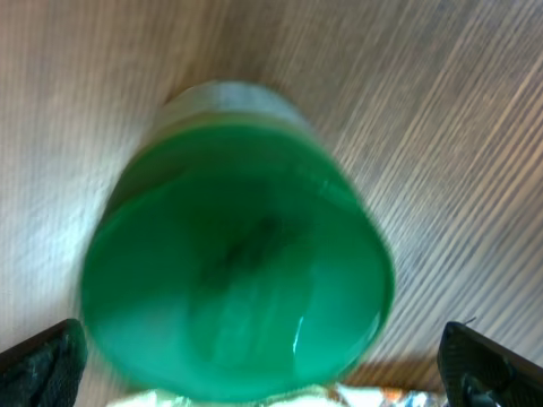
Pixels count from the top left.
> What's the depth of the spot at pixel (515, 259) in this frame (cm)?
19.3 centimeters
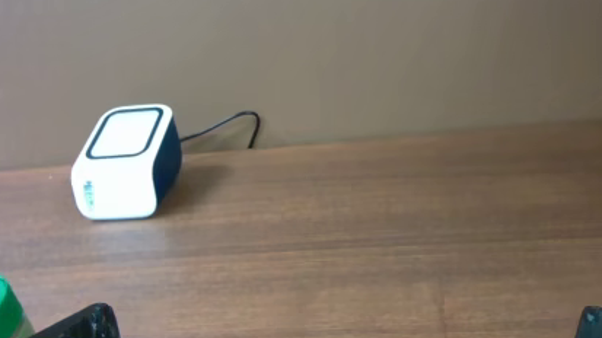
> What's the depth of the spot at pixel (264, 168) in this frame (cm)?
58.9 centimeters
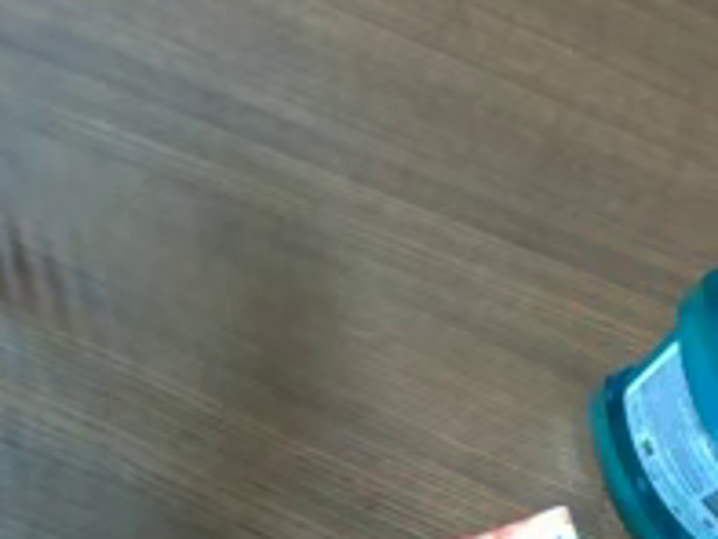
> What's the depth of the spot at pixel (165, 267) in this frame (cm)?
43.9 centimeters
